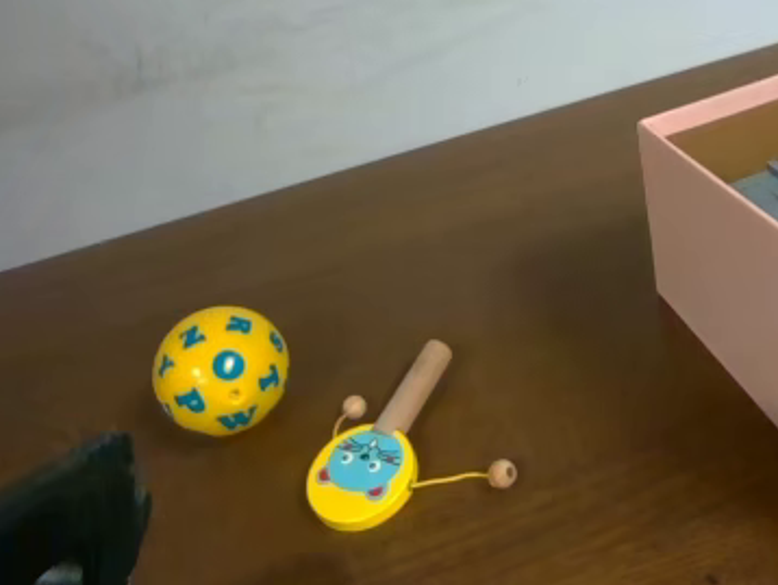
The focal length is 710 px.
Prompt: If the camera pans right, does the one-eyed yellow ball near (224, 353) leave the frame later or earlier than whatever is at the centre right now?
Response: Earlier.

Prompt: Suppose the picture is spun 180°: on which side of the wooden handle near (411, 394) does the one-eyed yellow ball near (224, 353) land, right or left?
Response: Right.

